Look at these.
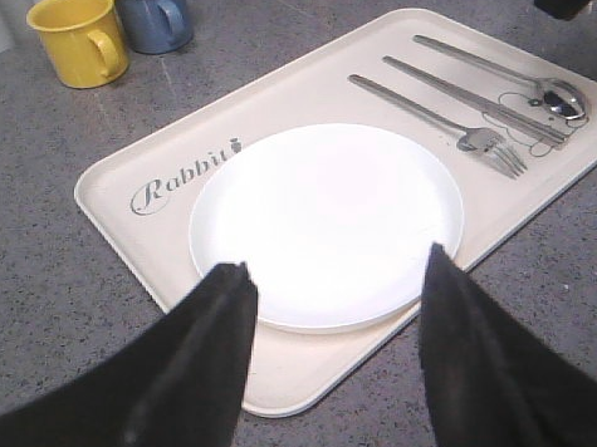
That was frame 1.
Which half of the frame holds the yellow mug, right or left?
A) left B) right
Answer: A)
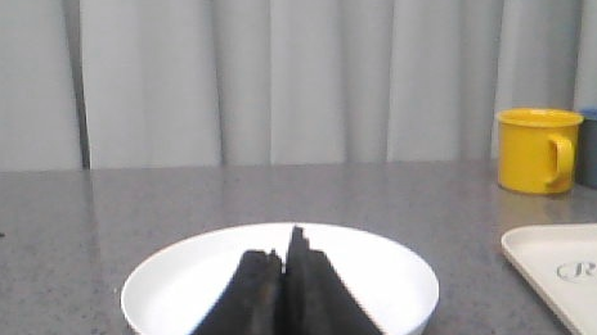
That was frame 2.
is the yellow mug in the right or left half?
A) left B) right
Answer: B)
